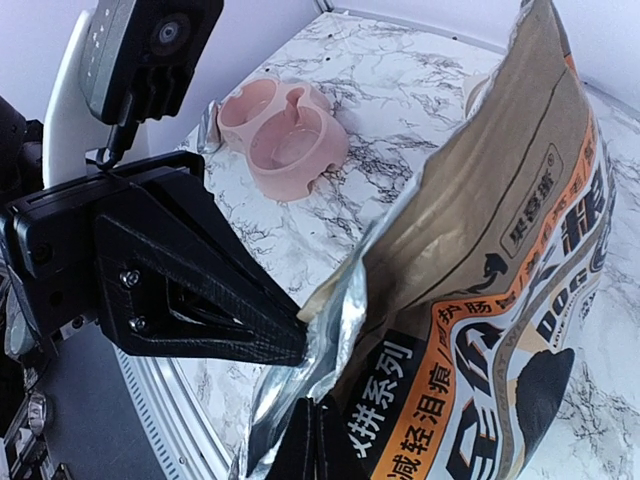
State how much farther from the camera the spot at 254,222 is than the spot at 94,185. A rough figure will do. -> About 16 inches further away.
How far is the spot at 595,343 from me, looking through this camera? A rough figure will do. -> Looks like 10 inches.
Is the spot at 604,294 more remote from the camera than the spot at 305,420? -> Yep
Give me the range from the camera to the spot at 204,317. A rough figure will do. -> The depth is 5 inches.
Can you tell how far the spot at 593,90 is from the camera? A rough figure will do. -> Estimated at 14 inches.
The spot at 254,222 is how far from the spot at 94,185? A rough figure will do. -> ~16 inches
